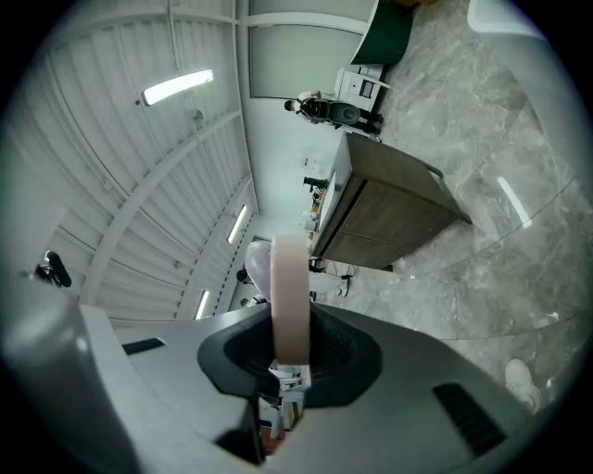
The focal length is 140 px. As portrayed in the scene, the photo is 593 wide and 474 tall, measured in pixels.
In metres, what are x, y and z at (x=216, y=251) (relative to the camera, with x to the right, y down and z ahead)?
(-2.064, 0.406, 3.336)

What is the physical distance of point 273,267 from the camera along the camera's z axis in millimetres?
90

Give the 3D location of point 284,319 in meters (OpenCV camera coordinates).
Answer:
(-0.007, 0.055, 0.082)

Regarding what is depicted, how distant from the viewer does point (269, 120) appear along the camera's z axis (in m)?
2.576

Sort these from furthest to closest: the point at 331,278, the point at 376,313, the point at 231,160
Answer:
the point at 231,160 → the point at 331,278 → the point at 376,313

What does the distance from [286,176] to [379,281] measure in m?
3.538

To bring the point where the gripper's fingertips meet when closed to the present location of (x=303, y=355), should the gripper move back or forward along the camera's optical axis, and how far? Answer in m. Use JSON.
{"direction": "back", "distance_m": 0.028}

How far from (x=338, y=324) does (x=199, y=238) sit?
10.903 feet

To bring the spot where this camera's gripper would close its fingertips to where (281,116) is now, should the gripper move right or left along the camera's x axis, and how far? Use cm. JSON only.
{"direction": "left", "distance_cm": 30.2}

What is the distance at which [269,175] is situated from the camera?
12.754 ft

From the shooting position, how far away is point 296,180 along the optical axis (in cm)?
382.6

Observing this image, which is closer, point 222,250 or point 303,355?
point 303,355

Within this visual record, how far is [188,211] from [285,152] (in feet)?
8.481

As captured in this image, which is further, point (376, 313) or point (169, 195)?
point (169, 195)

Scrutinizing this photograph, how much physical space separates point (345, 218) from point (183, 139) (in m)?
2.554

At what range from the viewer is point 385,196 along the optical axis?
0.494m

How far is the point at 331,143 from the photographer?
9.000ft

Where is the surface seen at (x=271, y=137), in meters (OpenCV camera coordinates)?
(-0.566, -2.368, 2.915)

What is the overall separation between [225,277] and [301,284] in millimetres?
4802

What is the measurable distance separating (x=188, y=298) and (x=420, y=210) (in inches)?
140.40

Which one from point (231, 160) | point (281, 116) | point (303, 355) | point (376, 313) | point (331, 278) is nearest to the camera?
point (303, 355)

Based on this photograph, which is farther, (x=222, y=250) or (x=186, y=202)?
(x=222, y=250)

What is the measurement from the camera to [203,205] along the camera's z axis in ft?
8.326

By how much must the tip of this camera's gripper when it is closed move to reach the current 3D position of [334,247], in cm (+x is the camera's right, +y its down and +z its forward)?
(26.9, 2.8, 82.0)

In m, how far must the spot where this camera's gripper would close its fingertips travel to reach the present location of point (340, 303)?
2.263

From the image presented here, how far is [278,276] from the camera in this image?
0.088 metres

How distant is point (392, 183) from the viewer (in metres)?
0.446
